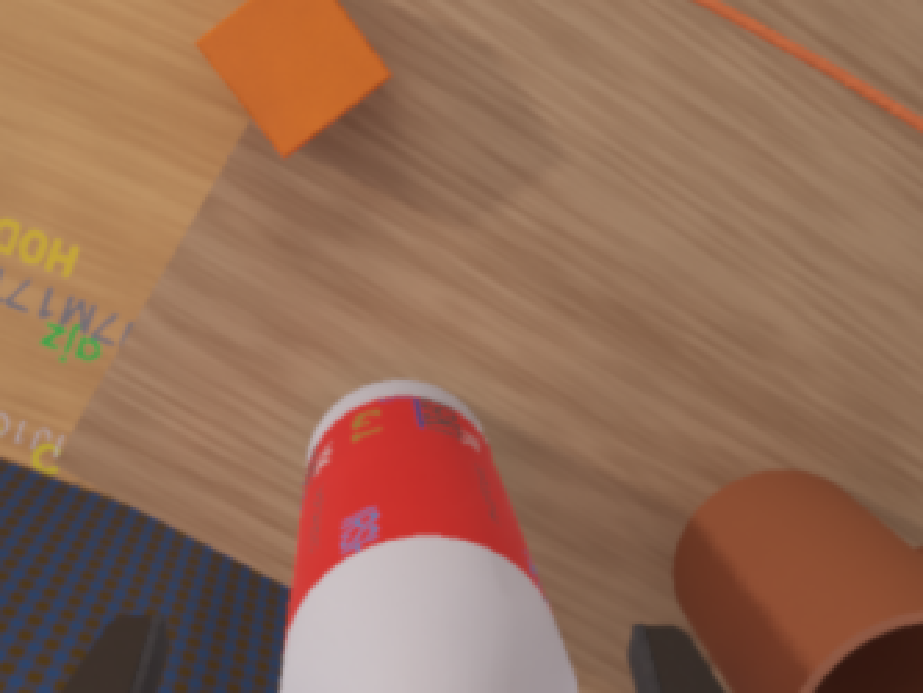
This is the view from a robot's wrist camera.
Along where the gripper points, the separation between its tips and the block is 161 mm.
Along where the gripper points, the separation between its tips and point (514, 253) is 180 mm.
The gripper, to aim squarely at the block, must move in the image up.
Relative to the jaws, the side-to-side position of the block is 28 mm left.
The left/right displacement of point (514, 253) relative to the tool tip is 32 mm right.
